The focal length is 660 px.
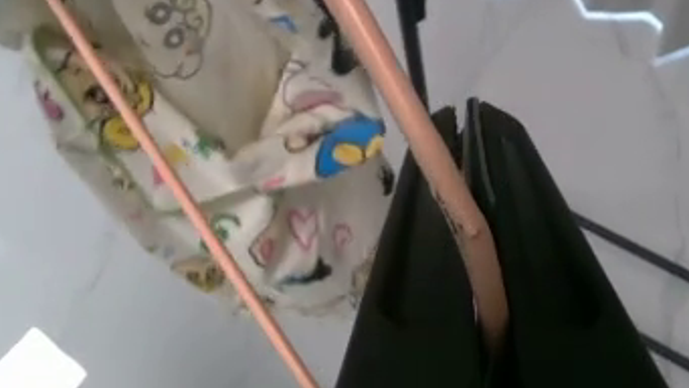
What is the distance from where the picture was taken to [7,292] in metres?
1.32

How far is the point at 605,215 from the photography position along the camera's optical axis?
1172 mm

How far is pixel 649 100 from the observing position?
1.27m

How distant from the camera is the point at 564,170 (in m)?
1.23

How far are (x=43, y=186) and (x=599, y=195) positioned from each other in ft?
3.70

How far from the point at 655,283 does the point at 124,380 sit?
0.93m

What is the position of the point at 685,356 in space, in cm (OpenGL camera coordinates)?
(55.8, -26.6, -103.0)

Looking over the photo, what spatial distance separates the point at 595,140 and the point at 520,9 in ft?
1.25

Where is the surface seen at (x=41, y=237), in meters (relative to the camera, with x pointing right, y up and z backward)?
(-0.598, -0.083, -1.363)

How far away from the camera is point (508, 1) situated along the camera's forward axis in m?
1.46

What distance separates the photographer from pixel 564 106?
4.267 ft

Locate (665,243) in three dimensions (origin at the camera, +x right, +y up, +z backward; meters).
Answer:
(0.577, -0.090, -1.124)

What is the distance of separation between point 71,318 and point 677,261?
43.36 inches

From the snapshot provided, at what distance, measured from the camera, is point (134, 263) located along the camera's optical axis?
128.5 cm

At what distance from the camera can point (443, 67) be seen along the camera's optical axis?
1.40m

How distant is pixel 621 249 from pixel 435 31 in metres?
0.64

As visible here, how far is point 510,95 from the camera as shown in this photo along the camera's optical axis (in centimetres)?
133.2
